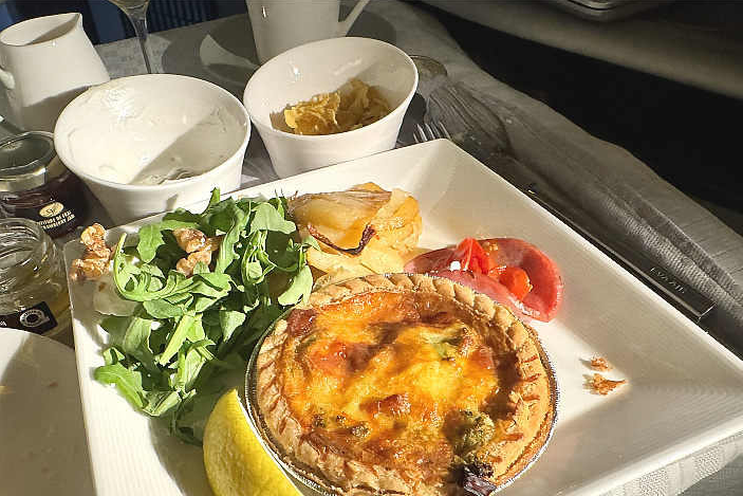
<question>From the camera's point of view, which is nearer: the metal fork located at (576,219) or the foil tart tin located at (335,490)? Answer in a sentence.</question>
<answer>The foil tart tin is closer to the camera.</answer>
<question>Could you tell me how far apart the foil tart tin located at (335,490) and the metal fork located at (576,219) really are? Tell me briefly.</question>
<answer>roughly 18.1 cm</answer>
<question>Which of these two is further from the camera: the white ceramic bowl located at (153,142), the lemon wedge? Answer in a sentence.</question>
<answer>It's the white ceramic bowl.</answer>
